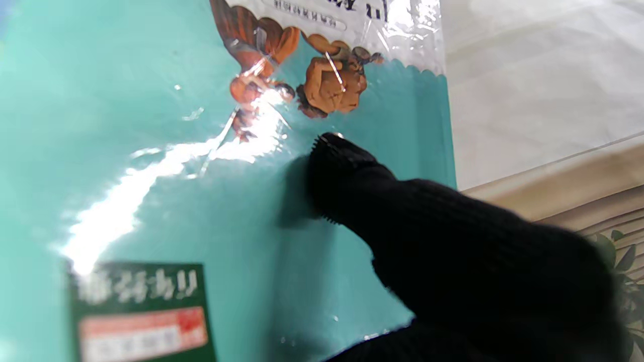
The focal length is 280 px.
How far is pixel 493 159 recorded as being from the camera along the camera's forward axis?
17.69 inches

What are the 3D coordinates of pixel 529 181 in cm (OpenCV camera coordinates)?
(35.0, 0.1, 43.9)

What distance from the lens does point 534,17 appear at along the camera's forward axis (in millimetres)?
451

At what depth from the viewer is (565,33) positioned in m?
0.44

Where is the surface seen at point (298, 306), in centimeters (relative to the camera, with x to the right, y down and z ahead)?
(-0.5, 4.3, 9.4)

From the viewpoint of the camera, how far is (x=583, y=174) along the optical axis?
1.403 ft

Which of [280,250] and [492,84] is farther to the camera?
[492,84]

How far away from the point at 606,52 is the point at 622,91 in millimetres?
67

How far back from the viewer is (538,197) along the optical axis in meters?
0.44

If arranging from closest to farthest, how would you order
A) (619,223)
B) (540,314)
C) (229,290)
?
(540,314) → (229,290) → (619,223)

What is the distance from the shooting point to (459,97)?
46.3 cm

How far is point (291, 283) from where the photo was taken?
94mm

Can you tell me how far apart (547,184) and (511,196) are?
0.06 metres

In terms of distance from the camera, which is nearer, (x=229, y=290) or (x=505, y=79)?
(x=229, y=290)

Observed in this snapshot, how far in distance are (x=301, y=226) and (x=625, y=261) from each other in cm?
58.6

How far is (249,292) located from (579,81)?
1.960 ft

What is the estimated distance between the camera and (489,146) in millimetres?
451

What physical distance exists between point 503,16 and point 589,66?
15.6 cm

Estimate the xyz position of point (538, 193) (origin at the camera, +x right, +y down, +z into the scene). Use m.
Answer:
(0.363, 0.021, 0.436)

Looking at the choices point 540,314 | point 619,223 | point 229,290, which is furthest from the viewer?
point 619,223

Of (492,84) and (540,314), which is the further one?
(492,84)

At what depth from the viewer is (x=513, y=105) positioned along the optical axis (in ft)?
1.47

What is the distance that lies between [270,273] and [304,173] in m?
0.04
